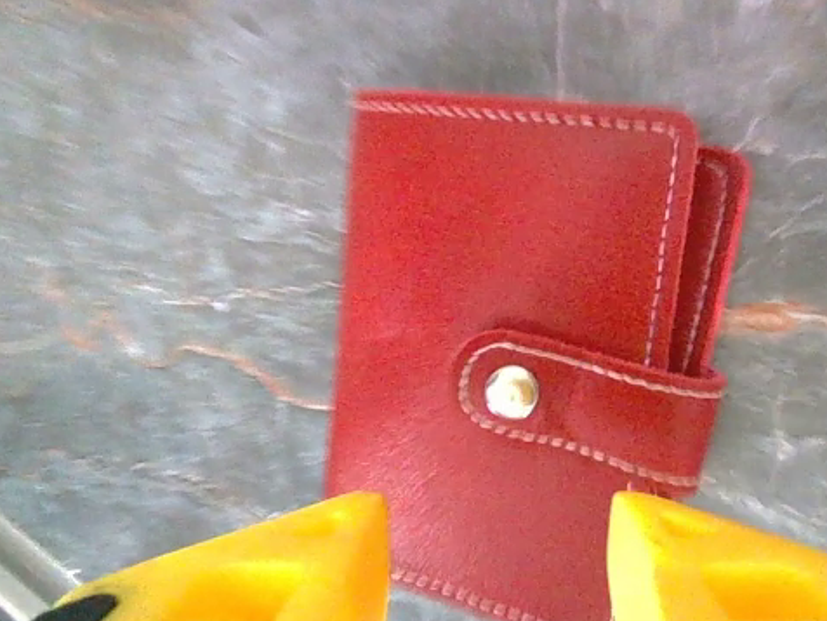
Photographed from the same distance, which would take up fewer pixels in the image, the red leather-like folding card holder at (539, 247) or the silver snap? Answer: the silver snap
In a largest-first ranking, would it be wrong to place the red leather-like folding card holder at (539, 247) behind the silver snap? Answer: yes
